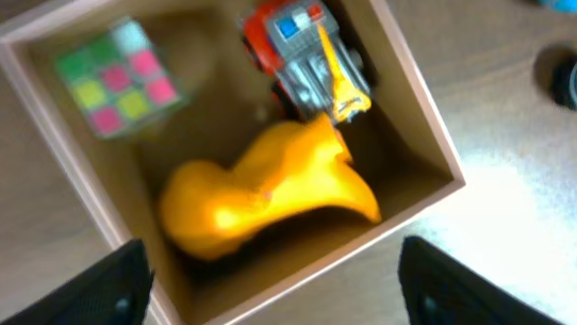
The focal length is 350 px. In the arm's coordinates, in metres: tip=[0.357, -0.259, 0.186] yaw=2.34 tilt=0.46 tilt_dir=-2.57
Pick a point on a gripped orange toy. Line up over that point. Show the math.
Gripped orange toy: pixel (293, 176)
Where the gripper would land: (258, 188)
Error right in the picture ≈ 0.020 m
Error up in the picture ≈ 0.009 m
Picture right, in the arm's axes = (cos(yaw), sin(yaw)) = (cos(2.34), sin(2.34)) = (-0.696, 0.718)
Picture up, in the arm's axes = (-sin(yaw), cos(yaw)) = (-0.718, -0.696)
Move = error right × picture right + error up × picture up = 0.020 × (-0.696, 0.718) + 0.009 × (-0.718, -0.696) = (-0.020, 0.008) m
Target = tip + move = (0.357, -0.259) + (-0.020, 0.008) = (0.337, -0.251) m
Length of the move = √((-0.020)² + 0.008²) = 0.022 m
Lined up already (within 0.02 m)? 0.022 ≥ 0.02, so no
